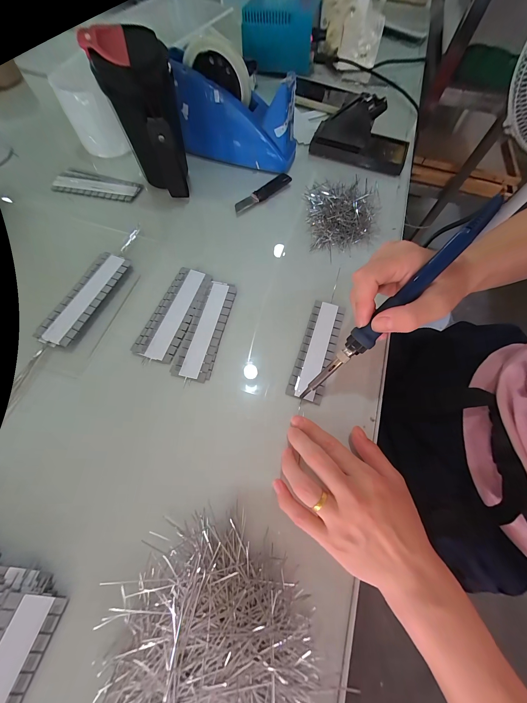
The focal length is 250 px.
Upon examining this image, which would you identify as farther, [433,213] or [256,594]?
[433,213]

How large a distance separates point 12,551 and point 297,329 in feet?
1.080

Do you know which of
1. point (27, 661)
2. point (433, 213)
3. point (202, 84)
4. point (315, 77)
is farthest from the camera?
point (433, 213)

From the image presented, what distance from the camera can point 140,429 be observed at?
0.852 feet

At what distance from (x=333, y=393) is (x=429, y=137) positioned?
1253mm

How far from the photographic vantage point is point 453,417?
0.309m

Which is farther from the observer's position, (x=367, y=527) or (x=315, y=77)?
(x=315, y=77)

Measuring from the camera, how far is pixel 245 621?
18.6 centimetres

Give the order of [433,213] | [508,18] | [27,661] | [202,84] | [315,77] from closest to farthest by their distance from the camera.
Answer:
[27,661], [202,84], [315,77], [508,18], [433,213]

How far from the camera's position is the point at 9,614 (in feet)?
0.593

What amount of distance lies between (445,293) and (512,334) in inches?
11.32

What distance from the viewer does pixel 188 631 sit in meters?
0.183

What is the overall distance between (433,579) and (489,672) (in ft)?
0.159

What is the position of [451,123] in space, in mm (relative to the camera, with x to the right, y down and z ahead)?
(723, -875, 960)

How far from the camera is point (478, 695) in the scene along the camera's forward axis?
0.162 metres

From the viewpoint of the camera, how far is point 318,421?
263 mm

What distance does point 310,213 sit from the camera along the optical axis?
0.361 m

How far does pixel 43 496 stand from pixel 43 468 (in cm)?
2.5

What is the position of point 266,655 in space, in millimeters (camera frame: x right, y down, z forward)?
(2, 218, 179)

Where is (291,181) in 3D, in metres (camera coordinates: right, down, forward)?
(0.045, -0.271, 0.397)

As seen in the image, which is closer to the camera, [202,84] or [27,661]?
[27,661]

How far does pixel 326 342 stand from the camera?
0.291 metres

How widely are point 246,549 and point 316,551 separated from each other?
62 millimetres
